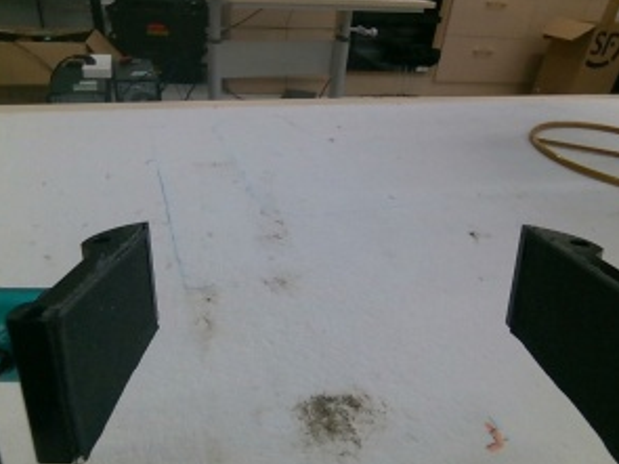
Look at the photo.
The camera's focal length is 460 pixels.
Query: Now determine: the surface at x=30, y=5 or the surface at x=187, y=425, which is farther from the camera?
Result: The surface at x=30, y=5
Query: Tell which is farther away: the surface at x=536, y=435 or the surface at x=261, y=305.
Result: The surface at x=261, y=305
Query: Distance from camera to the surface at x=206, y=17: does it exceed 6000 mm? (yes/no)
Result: No
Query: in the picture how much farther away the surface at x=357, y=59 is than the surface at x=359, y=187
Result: 2406 mm
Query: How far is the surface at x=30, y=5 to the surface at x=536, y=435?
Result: 3189 mm
